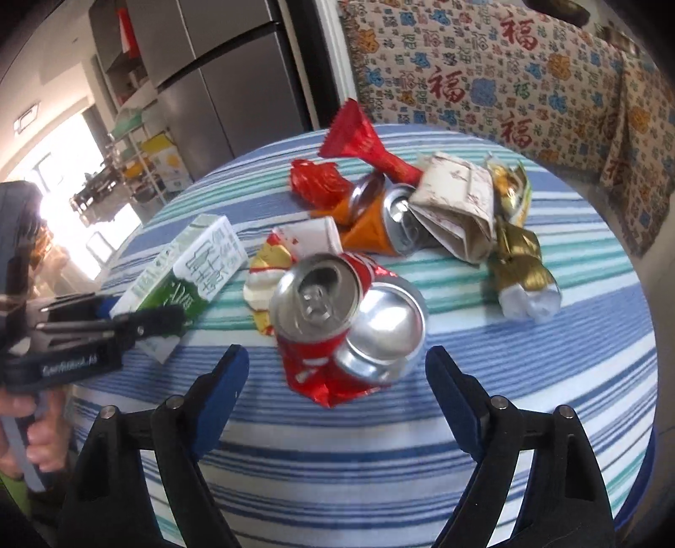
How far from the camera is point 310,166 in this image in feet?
0.820

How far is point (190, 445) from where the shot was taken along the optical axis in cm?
5.5

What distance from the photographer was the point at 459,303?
15.4 centimetres

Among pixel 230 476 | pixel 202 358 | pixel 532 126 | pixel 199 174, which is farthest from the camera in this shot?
pixel 199 174

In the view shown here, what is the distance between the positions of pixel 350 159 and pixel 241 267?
21.3 cm

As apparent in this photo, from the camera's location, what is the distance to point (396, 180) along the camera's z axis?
0.184 m

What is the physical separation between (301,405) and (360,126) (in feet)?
0.587

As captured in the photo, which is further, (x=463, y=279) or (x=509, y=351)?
(x=463, y=279)

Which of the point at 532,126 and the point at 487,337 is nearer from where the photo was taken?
the point at 487,337

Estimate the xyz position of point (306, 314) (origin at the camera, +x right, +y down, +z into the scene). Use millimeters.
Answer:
(-14, 18, 124)

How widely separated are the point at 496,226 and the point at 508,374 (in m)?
0.098

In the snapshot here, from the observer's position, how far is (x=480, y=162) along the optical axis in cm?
27.4

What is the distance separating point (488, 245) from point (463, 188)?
0.044 metres

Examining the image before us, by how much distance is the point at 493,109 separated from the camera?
1.902 ft

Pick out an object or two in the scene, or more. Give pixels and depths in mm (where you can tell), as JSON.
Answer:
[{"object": "red foil cone", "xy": [363, 143], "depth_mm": 163}, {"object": "gold foil wrapper", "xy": [519, 266], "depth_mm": 123}, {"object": "crushed red can", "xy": [333, 321]}, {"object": "folded paper bag", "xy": [460, 207], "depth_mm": 150}, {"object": "squashed orange can", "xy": [380, 224], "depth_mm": 170}]

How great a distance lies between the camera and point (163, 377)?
0.152 m

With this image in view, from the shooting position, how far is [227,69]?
727 mm

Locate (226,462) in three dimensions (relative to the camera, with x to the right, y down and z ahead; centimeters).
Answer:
(-6.2, 10.5, 11.0)
